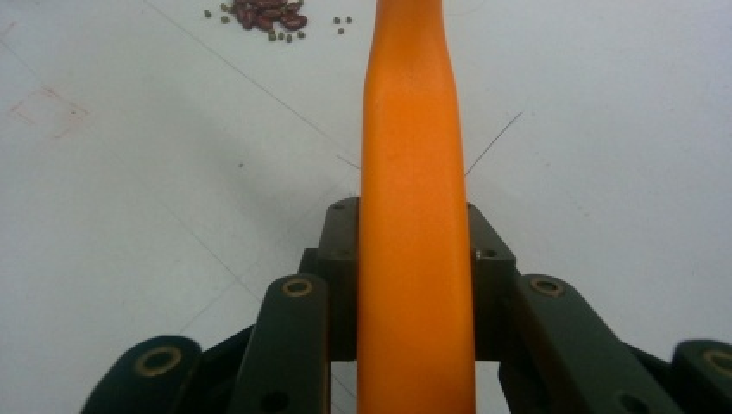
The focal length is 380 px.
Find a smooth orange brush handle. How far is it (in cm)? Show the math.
Location: (415, 288)
Edges: (361, 207), (465, 207)
Span in the image = 465 - 361 = 104 px
True span ~ 2.2 cm
Distance from the camera = focal length * true span / span in the image = 380 * 2.2 / 104 = 8.0 cm
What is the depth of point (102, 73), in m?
0.25
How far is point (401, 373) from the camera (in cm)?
6.9
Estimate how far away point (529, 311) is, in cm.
6.5
